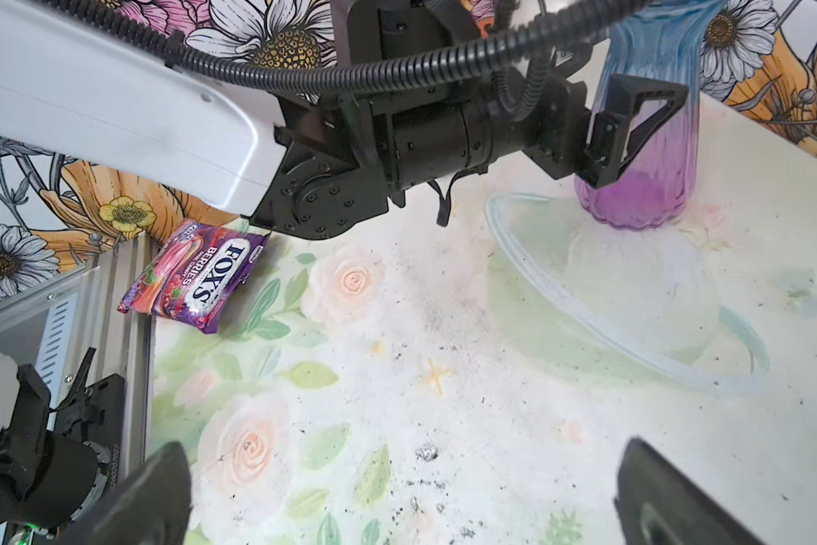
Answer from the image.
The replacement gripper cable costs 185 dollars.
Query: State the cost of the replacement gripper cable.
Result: 185 dollars
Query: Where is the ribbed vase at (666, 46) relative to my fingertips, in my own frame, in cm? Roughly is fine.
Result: right by 19, up by 5 and forward by 26
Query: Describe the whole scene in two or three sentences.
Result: A black and white robot arm reaches across a pale tabletop with a floral print, its gripper beside a blue and purple glass vessel. A purple Fox's Berries packet lies on the left, next to a metal frame and part of another robotic device. Dark specks and bits of debris are scattered over the table, and a bold flower-patterned backdrop is behind it.
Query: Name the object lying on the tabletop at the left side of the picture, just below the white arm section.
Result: A packet of Fox's Berries candy
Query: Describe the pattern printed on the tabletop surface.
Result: Pale pink roses with green leaves
